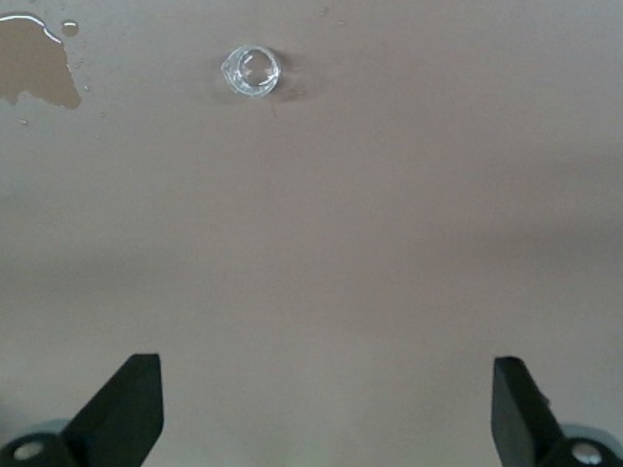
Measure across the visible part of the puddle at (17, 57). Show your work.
Real span ≈ 9.1 cm
Endpoints: (13, 103), (21, 14)
Span in pixels = √((21 - 13)² + (103 - 14)²) = 89 px
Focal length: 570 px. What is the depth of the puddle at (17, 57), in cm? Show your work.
Depth = focal length × real span / span in pixels = 570 × 9.1 / 89 = 58.3 cm
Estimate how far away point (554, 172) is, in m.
0.609
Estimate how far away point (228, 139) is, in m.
0.594
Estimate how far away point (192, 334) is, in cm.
64.5
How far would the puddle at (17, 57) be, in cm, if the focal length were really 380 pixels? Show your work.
Depth = focal length × real span / span in pixels = 380 × 9.1 / 89 = 38.9 cm
